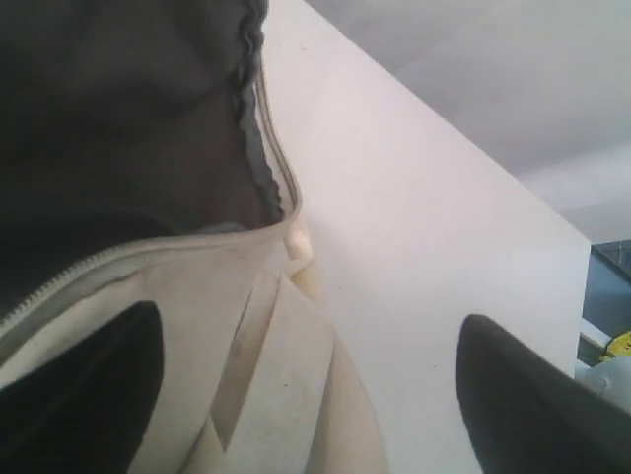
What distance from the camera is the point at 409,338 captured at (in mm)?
360

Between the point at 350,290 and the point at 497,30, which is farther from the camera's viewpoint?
the point at 497,30

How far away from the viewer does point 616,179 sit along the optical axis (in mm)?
520

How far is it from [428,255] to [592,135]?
25.0 cm

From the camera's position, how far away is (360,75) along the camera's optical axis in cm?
38.4

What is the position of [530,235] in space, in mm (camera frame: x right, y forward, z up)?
(204, 461, -18)

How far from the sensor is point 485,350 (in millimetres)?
104

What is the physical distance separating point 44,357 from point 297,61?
10.60 inches

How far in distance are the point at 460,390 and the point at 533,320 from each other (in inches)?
14.30

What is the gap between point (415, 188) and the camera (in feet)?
1.286

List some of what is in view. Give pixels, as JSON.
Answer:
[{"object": "webbing strap", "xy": [280, 394]}]

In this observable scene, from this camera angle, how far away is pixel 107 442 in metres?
0.092

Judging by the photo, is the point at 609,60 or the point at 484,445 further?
the point at 609,60

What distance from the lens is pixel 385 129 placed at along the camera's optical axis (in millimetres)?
387

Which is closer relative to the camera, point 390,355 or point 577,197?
point 390,355

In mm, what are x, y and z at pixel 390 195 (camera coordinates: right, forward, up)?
(60, 377, 16)

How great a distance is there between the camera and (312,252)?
0.323 meters

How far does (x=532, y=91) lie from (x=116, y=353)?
19.31 inches
